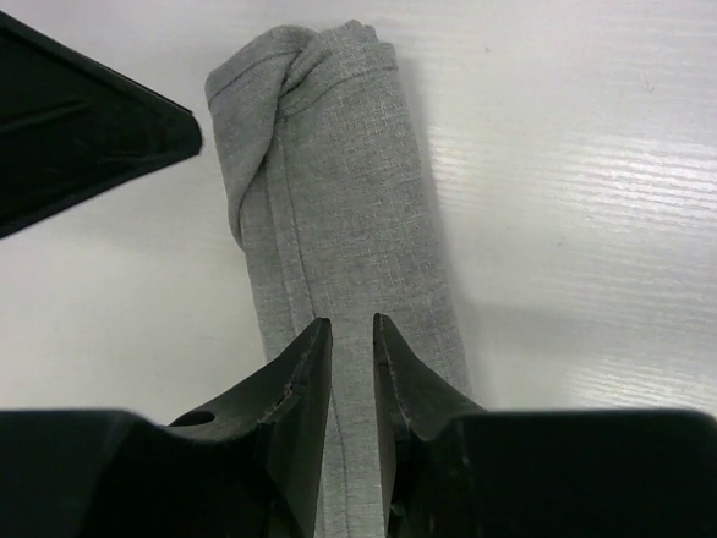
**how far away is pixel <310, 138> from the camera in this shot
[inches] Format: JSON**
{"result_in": 8.1}

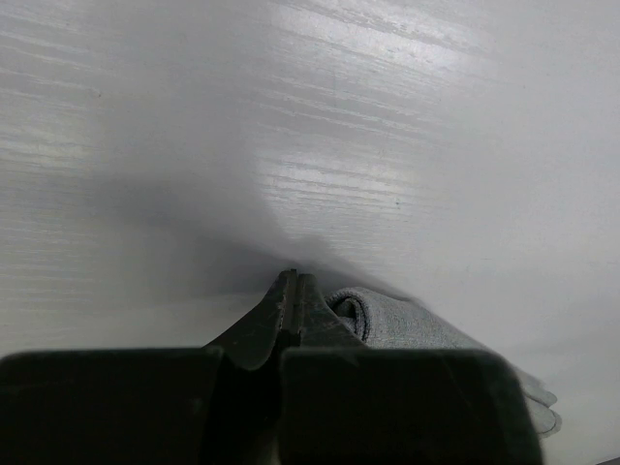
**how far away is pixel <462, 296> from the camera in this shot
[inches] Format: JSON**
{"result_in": 7.6}

